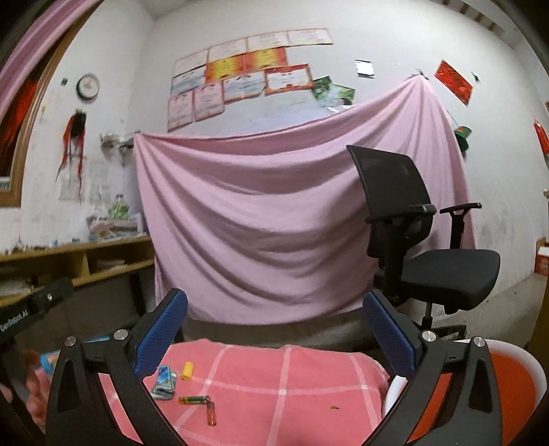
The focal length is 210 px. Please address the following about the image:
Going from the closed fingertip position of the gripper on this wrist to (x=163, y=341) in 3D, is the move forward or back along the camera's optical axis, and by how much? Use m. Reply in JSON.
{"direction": "back", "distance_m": 0.054}

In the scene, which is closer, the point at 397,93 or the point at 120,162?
the point at 397,93

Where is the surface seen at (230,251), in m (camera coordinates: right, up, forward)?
(-0.202, -0.109, 1.007)

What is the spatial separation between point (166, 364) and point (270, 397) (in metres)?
0.180

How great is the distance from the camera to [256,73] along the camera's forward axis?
3.388ft

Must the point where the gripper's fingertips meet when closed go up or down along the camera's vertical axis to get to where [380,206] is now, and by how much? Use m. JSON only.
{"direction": "up", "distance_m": 0.116}

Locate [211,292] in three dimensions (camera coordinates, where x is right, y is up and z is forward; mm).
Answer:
(-308, -324, 1004)

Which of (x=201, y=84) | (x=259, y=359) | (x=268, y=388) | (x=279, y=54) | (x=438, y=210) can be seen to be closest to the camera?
(x=268, y=388)

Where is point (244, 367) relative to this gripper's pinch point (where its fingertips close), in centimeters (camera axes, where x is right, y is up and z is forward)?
(-4.2, -17.0, 13.3)

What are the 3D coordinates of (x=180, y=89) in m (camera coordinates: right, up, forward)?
(-0.629, 0.963, 1.115)

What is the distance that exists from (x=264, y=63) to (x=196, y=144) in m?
0.683

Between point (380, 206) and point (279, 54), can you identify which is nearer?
point (380, 206)

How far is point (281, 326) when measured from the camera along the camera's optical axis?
1.052m

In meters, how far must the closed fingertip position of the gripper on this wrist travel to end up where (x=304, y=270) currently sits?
0.871

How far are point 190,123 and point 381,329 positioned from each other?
135.7cm

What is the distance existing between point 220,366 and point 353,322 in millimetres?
951

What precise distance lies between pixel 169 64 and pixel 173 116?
58.6 cm

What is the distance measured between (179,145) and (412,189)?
121.2 centimetres

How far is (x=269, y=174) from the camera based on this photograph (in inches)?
38.92

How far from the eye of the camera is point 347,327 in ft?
3.308

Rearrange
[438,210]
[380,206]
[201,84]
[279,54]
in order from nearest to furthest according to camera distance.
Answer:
[380,206] → [438,210] → [279,54] → [201,84]

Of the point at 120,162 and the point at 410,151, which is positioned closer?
the point at 410,151

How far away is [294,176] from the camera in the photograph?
978 mm

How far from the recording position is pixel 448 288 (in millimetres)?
377

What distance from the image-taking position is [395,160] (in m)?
0.827

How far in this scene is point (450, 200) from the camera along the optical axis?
0.838 metres

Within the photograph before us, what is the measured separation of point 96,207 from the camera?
90.1 cm
